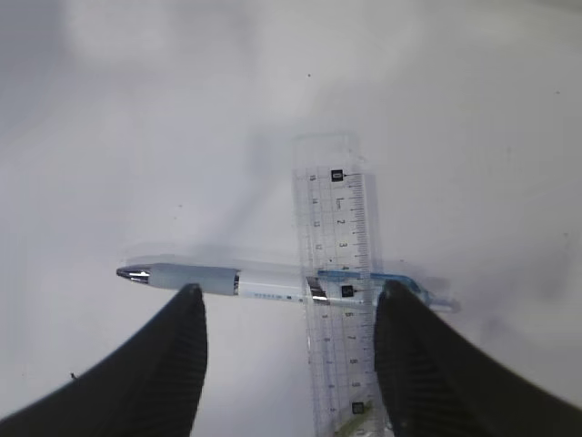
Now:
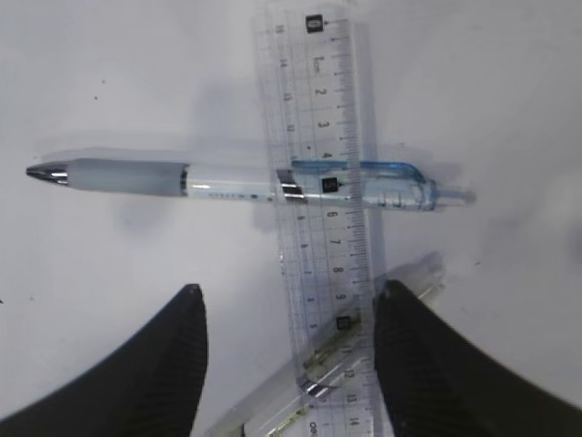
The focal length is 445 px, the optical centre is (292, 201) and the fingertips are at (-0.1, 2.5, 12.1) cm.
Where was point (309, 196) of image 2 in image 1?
[331, 299]
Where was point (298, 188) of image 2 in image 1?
[323, 292]
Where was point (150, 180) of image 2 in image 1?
[210, 282]
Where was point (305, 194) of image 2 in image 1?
[328, 297]
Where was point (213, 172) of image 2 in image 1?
[258, 277]
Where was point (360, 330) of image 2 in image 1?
[372, 415]
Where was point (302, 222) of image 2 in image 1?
[325, 320]
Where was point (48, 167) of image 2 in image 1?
[133, 268]
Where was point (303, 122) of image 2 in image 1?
[328, 242]
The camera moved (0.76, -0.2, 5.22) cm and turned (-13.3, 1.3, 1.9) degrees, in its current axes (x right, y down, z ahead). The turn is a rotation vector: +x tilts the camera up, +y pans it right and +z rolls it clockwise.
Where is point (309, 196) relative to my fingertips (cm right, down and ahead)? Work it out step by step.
Same point in image 1: (331, 299)
Lens distortion: small
Corrected for the turn = (331, 299) rotated by (13.3, -1.3, -1.9) degrees = (321, 193)
Disparity in x = 321 - 309 = 12 px
Pixels from centre = 321 - 292 = 29 px
Depth = (focal length · move right - pixels from centre · move ahead) / disparity = (445 · 0.76 - 29 · 5.22) / 12 = (338.2 - 151.38) / 12 = 186.82 / 12 = 15.6 cm
Right of the camera = (x - centre x) · depth / focal length = (309 - 292) · 15.6 / 445 = 0.6 cm
Down from the camera = (y - centre y) · depth / focal length = (196 - 201) · 15.6 / 445 = -0.2 cm
Offset = (right, down, depth) - fingertips = (0.6, -0.2, 15.6) - (-0.1, 2.5, 12.1) = (0.7, -2.7, 3.5) cm
Would the fingertips close on that exact spot? no
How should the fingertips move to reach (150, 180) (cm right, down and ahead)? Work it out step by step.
Same point in image 1: (210, 282)
Lens distortion: small
Corrected for the turn = (210, 282) rotated by (13.3, -1.3, -1.9) degrees = (202, 181)
Disparity in x = 202 - 150 = 52 px
Pixels from centre = 202 - 292 = -90 px
Depth = (focal length · move right - pixels from centre · move ahead) / disparity = (445 · 0.76 - (-90) · 5.22) / 52 = (338.2 - (-469.8)) / 52 = 808 / 52 = 15.5 cm
Right of the camera = (x - centre x) · depth / focal length = (150 - 292) · 15.5 / 445 = -4.9 cm
Down from the camera = (y - centre y) · depth / focal length = (180 - 201) · 15.5 / 445 = -0.7 cm
Offset = (right, down, depth) - fingertips = (-4.9, -0.7, 15.5) - (-0.1, 2.5, 12.1) = (-4.8, -3.2, 3.4) cm
Would the fingertips close on that exact spot? no
